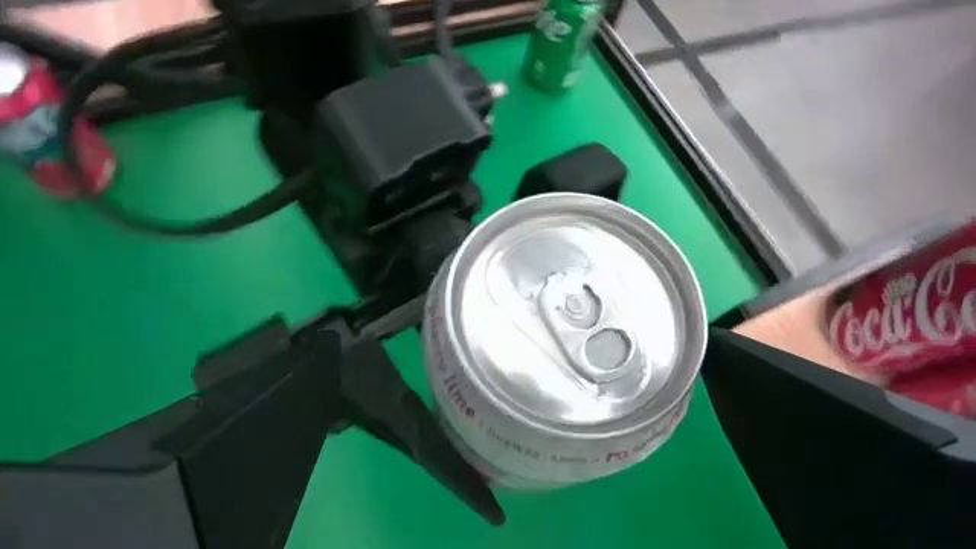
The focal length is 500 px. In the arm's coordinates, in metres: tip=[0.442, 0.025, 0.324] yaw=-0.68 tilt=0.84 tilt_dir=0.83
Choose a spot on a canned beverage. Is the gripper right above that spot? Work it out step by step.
Canned beverage: at (568, 349)
Going straight down, the gripper lands at: (532, 353)
Error right in the picture ≈ 0.006 m
Error up in the picture ≈ -0.001 m
Picture right, in the arm's axes = (cos(yaw), sin(yaw)) = (cos(-0.68), sin(-0.68)) = (0.778, -0.629)
Picture up, in the arm's axes = (-sin(yaw), cos(yaw)) = (0.629, 0.778)
Move = error right · picture right + error up · picture up = 0.006 · (0.778, -0.629) + (-0.001) · (0.629, 0.778) = (0.004, -0.005) m
Goal = tip + move = (0.442, 0.025) + (0.004, -0.005) = (0.446, 0.020) m
Length of the move = √(0.004² + (-0.005)²) = 0.006 m
Lined up (within 0.02 m)? 0.006 < 0.02, so yes
